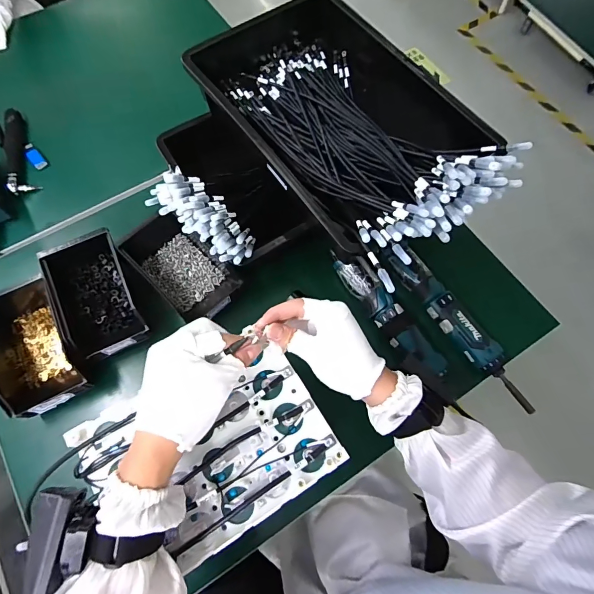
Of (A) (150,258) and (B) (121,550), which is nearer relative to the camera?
(B) (121,550)

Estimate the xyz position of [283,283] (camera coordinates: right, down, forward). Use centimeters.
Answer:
(-2.2, -2.2, 59.8)

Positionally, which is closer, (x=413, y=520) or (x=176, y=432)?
(x=176, y=432)

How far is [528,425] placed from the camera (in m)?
1.906

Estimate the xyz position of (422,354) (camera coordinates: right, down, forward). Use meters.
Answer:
(0.179, 0.082, 0.531)

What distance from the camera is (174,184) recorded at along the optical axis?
51.6cm

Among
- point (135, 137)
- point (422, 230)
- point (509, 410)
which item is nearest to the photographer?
point (422, 230)

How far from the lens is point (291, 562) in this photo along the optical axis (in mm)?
544

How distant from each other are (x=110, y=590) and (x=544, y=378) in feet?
6.469

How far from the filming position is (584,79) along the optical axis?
71.15 inches

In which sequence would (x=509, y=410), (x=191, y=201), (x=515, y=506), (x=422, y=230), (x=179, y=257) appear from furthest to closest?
1. (x=509, y=410)
2. (x=179, y=257)
3. (x=191, y=201)
4. (x=422, y=230)
5. (x=515, y=506)

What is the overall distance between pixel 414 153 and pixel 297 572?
24.26 inches

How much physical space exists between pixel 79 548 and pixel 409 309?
0.493m

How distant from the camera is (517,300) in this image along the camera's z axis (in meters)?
0.603

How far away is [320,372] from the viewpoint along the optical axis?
14.73 inches

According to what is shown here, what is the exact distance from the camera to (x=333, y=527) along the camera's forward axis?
20.88 inches

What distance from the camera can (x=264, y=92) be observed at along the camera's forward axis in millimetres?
638

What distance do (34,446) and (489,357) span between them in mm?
659

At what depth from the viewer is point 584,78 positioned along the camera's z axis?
178.3 centimetres

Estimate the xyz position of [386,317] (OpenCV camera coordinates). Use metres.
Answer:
(0.133, 0.030, 0.550)

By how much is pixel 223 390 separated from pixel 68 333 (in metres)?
0.308

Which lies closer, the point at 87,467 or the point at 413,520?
the point at 87,467

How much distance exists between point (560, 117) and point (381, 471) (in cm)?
199.8
